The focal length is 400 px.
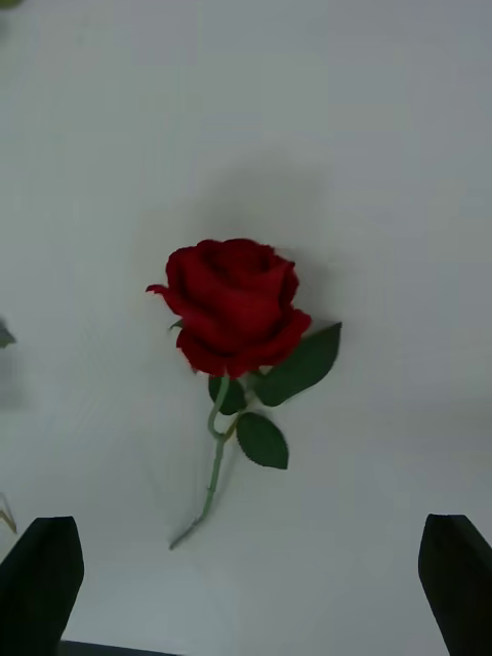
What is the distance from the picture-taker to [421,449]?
27.1 cm

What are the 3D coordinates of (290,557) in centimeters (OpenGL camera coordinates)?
(4.3, -19.7, -34.5)

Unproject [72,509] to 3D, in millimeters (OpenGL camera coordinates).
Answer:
(-172, -185, -409)

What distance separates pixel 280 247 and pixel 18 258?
0.203m

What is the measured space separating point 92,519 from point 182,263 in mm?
322

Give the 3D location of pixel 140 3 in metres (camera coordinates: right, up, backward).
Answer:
(-0.054, 0.177, -0.217)

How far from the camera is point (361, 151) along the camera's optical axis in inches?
8.44

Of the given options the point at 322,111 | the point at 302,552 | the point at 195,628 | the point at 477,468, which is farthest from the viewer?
the point at 195,628

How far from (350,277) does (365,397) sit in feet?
0.272

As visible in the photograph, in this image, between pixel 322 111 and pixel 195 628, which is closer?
pixel 322 111

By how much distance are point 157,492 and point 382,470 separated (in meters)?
0.197

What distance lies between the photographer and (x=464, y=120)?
196 mm

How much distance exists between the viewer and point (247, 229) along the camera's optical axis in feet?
0.812

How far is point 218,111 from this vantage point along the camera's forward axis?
226 mm

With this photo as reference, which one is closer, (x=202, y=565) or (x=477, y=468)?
(x=477, y=468)

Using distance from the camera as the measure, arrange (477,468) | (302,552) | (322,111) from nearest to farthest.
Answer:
(322,111), (477,468), (302,552)

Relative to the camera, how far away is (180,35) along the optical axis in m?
0.217

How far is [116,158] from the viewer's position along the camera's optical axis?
10.00 inches

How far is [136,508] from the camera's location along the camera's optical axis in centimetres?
37.8

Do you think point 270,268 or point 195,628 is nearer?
point 270,268

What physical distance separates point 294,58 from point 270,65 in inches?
0.52

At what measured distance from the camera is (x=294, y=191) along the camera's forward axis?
0.232m

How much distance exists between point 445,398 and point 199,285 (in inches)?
6.73
